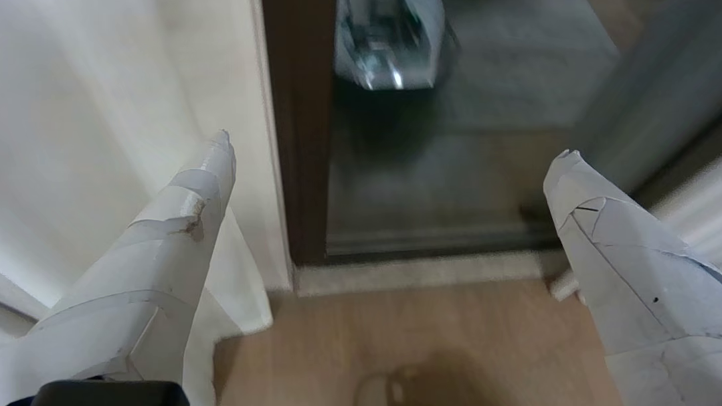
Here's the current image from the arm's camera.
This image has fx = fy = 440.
Q: In this picture, how far from the camera is the spot at (217, 2) (meters)? Roughly is fine.
A: 0.44 metres
Q: Camera distance of the spot at (277, 171) (meters)? Roughly is fine.
A: 0.76 metres
Q: Check whether the distance from the camera to the spot at (245, 340) is below 0.55 metres. Write 1 for yes and 0 for no.
A: 0
Q: Tell which is farther away: the spot at (320, 3) or the spot at (378, 122).
A: The spot at (378, 122)
Q: Please give distance of the spot at (320, 3) from the spot at (521, 234). I need it in meters. Roughly is fine.
A: 1.06 metres
Q: The spot at (251, 207) or the spot at (521, 234), which one's closer?
A: The spot at (251, 207)
Q: Measure the spot at (251, 207) to the spot at (245, 340), straight line. I need it in meters. Roughly is fine.
A: 0.63 metres
